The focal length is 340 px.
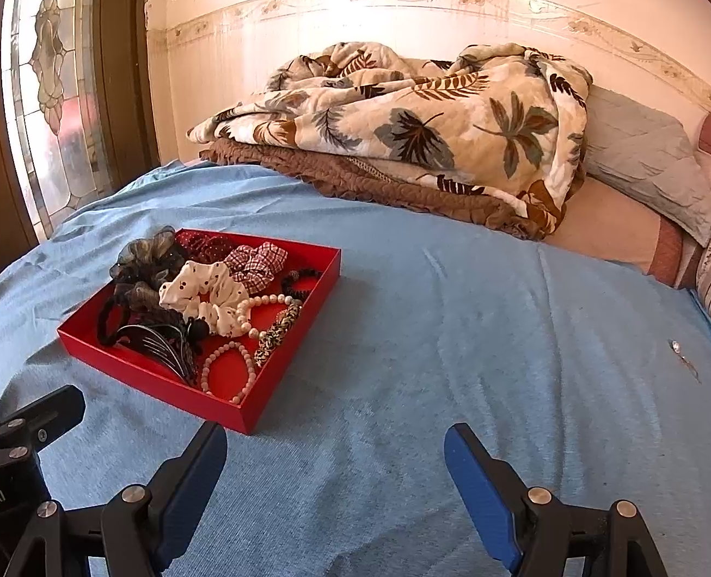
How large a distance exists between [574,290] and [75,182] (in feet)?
4.543

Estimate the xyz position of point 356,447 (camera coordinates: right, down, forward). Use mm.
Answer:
(2, 112, 217)

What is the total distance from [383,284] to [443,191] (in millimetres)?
285

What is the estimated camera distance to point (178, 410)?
22.6 cm

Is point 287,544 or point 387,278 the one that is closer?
point 287,544

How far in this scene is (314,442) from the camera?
0.711 ft

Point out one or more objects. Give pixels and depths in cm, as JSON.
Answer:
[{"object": "blue cloth", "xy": [394, 395], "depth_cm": 26.2}]

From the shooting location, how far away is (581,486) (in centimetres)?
18.2

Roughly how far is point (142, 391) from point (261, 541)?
0.167 meters

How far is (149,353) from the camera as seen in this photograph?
0.254 metres

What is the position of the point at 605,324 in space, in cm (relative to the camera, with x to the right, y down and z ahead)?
(33.7, 3.5, 35.5)

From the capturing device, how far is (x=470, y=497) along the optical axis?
0.082 meters

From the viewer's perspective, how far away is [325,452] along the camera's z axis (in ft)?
0.693

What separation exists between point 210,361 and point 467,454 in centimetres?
24.0

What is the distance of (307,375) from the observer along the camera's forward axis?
27.2cm

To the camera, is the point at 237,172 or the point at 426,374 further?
the point at 237,172

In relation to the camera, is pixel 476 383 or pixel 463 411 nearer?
pixel 463 411

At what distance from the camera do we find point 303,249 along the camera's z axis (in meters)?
0.397
